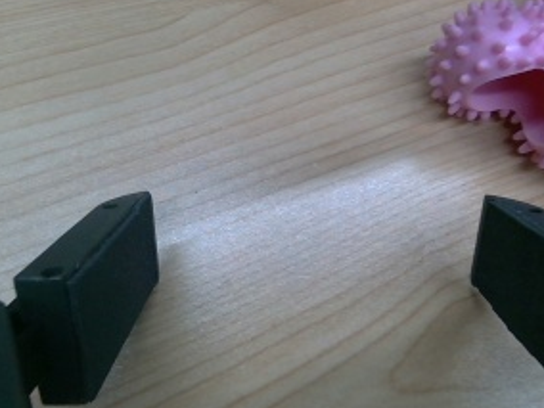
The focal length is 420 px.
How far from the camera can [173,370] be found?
9.7 centimetres

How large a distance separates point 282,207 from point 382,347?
0.143ft

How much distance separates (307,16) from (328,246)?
8.7cm

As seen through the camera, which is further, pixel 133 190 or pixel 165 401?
pixel 133 190

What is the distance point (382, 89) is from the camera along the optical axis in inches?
5.26

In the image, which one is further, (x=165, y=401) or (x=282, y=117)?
(x=282, y=117)

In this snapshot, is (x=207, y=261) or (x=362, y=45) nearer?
(x=207, y=261)

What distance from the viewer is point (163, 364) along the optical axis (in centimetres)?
9.8

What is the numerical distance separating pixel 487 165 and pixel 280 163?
0.061m

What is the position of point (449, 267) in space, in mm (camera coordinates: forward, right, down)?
(109, 46, 17)

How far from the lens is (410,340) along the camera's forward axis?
10.1 cm

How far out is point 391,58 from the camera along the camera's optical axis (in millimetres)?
139

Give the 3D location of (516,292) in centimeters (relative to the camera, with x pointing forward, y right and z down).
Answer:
(7.9, 4.6, 1.7)

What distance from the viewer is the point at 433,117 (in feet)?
0.424

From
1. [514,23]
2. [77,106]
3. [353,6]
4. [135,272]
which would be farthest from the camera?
[353,6]

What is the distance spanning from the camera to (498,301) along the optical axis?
8.4 centimetres

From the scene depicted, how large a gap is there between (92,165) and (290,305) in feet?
0.224

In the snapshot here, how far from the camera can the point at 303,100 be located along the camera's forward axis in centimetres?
13.1

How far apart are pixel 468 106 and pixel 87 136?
0.112 meters

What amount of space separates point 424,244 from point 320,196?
0.031 meters

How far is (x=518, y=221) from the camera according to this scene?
76mm

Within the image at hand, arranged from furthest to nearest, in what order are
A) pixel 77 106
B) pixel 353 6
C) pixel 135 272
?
1. pixel 353 6
2. pixel 77 106
3. pixel 135 272

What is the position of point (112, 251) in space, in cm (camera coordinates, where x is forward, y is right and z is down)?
(7.2, -2.8, 0.8)
